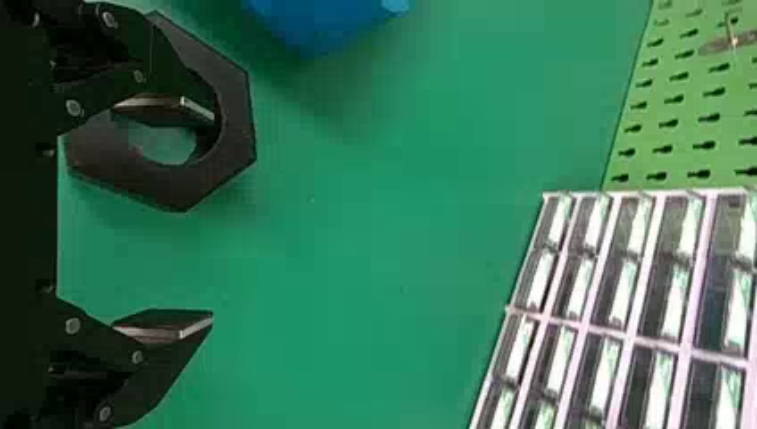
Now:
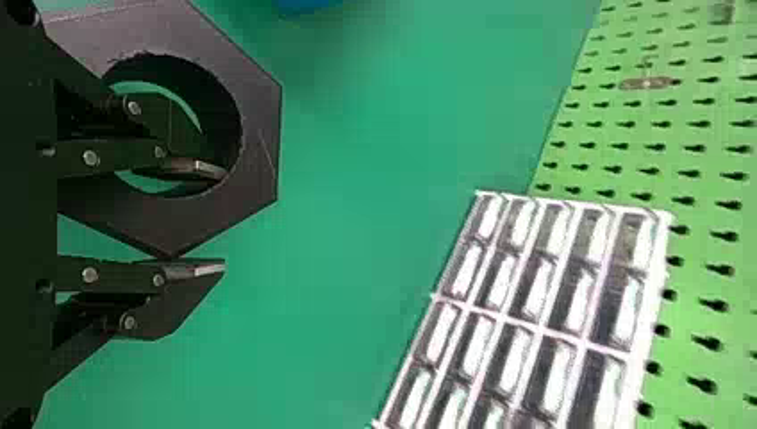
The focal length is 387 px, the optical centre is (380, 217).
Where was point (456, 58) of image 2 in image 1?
[496, 63]
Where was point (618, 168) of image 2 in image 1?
[711, 144]
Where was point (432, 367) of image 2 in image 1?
[514, 385]
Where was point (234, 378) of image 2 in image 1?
[308, 406]
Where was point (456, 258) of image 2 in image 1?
[527, 268]
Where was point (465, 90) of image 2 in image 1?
[511, 93]
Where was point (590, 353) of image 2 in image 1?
[696, 362]
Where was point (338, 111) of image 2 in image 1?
[377, 139]
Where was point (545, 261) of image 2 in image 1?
[627, 261]
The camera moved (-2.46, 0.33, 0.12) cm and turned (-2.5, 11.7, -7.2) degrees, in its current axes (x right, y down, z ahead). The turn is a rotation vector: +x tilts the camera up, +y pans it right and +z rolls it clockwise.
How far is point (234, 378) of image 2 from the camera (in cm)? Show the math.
In image 1: (308, 406)
Lens distortion: small
Corrected for the turn = (308, 406) rotated by (2.5, -11.7, 7.2) degrees = (200, 381)
Disparity in x = 200 − 234 = -34 px
Pixels from centre = 200 − 380 = -180 px
Depth = (focal length × move right − pixels from centre × move ahead) / disparity = (387 × (-2.46) − (-180) × 0.12) / (-34) = (-952.02 − (-21.6)) / (-34) = -930.42 / (-34) = 27.4 cm
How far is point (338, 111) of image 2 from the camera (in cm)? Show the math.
In image 1: (377, 139)
Lens distortion: small
Corrected for the turn = (377, 139) rotated by (2.5, -11.7, 7.2) degrees = (308, 115)
Disparity in x = 308 − 338 = -30 px
Pixels from centre = 308 − 380 = -72 px
Depth = (focal length × move right − pixels from centre × move ahead) / disparity = (387 × (-2.46) − (-72) × 0.12) / (-30) = (-952.02 − (-8.64)) / (-30) = -943.38 / (-30) = 31.4 cm
